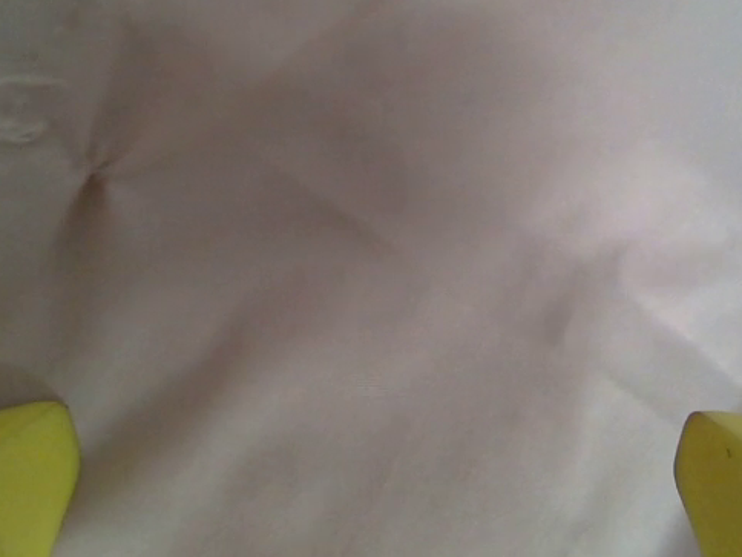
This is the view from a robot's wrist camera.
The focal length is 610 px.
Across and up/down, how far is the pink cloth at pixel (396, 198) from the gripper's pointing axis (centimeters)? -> Right by 0.4 centimeters, up by 2.0 centimeters.
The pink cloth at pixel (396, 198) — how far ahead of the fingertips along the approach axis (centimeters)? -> 4.5 centimeters.
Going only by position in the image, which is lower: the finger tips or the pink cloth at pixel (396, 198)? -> The finger tips.
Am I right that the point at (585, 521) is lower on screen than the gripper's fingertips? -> Yes.
